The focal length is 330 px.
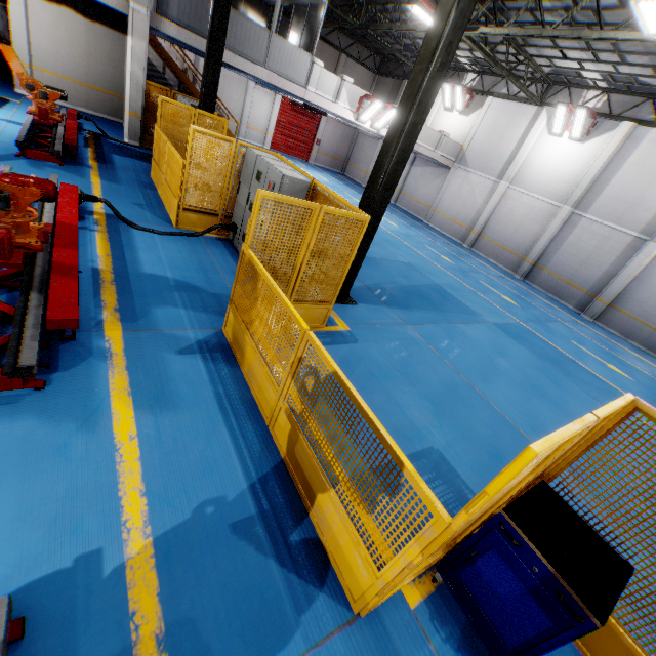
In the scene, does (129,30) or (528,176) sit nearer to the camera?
(129,30)

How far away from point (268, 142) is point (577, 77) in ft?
66.0

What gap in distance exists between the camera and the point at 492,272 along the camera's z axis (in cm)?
1744

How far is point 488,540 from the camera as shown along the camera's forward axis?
274 cm

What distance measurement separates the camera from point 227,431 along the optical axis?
12.4 ft

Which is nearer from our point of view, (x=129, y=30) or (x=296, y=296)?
(x=296, y=296)

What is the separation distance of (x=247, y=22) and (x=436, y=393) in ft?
50.1

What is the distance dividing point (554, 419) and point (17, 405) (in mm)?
8486

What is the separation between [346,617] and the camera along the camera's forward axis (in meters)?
2.73

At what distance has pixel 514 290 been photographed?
1555 centimetres

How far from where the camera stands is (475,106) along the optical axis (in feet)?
68.4

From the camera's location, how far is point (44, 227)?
15.7 feet

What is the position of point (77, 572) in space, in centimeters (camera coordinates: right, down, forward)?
(-182, 177, 238)

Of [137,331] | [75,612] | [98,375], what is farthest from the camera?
[137,331]

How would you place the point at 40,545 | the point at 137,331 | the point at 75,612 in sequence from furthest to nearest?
the point at 137,331 → the point at 40,545 → the point at 75,612

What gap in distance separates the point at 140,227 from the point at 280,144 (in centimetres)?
2396

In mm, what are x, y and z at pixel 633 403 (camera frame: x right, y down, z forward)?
(2634, 649, 2824)

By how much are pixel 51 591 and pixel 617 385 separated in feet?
42.3

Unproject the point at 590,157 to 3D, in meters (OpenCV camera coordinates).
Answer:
(12.84, -8.33, 16.02)

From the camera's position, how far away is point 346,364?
5719mm

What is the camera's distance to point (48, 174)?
7.75 meters

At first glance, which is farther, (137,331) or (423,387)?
(423,387)

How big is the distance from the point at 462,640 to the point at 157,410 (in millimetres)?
3685
